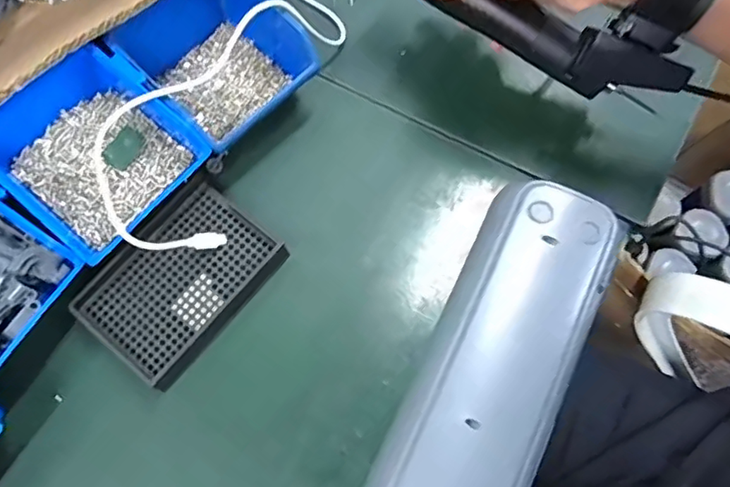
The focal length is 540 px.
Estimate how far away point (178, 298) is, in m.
0.385
